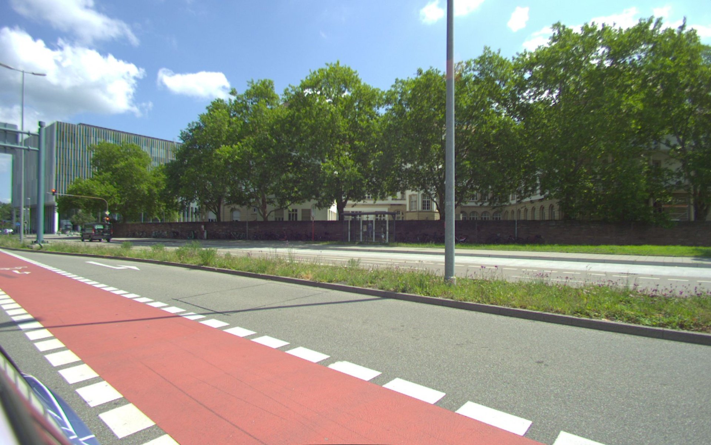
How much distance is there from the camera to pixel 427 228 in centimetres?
3659

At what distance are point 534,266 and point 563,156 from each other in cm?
2407

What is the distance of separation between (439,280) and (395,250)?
1667 centimetres

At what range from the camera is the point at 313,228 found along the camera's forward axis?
116 feet

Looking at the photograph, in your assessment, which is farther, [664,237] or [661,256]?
[664,237]

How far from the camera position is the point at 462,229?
35602 mm

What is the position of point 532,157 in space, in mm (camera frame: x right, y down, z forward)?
(15483, -5262, 31389)

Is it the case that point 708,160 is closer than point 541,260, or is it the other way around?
point 541,260

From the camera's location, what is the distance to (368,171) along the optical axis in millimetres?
43951

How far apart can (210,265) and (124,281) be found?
2741mm

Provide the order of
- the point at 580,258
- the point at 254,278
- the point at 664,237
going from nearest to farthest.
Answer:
the point at 254,278 → the point at 580,258 → the point at 664,237

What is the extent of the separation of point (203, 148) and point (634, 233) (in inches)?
1801

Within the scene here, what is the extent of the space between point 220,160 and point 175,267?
25.2m

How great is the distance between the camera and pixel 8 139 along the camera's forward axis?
71.7 ft

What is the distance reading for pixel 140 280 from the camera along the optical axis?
10.0m

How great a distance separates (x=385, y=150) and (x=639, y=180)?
20.4 metres

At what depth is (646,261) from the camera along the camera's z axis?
49.5ft

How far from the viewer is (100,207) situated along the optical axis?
65.4 metres

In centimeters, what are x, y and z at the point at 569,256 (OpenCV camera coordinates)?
(1059, 162, 1783)

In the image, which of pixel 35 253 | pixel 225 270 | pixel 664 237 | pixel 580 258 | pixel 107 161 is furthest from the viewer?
pixel 107 161

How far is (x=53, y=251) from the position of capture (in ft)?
66.2

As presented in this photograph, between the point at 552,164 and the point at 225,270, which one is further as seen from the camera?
the point at 552,164

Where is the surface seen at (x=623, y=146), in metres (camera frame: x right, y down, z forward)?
(20.87, -5.54, 28.16)
